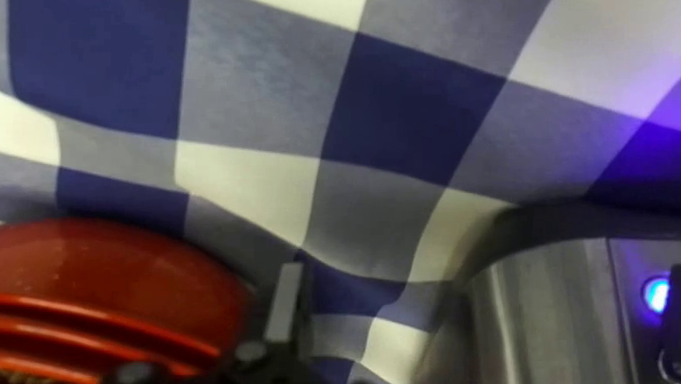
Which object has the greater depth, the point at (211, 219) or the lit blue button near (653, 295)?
From the camera's viewpoint, the farther of the point at (211, 219) and the lit blue button near (653, 295) is the point at (211, 219).

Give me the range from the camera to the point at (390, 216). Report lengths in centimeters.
The point at (390, 216) appears at a camera distance of 20.9 cm.

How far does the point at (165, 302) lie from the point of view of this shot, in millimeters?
The z-distance from the camera to the point at (165, 302) is 189 mm.

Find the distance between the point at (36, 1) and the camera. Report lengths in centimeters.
Seen from the camera, the point at (36, 1) lies at a depth of 15.7 cm.

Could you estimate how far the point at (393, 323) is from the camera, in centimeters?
The point at (393, 323) appears at a camera distance of 25.2 cm.

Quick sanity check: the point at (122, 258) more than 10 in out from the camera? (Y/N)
N

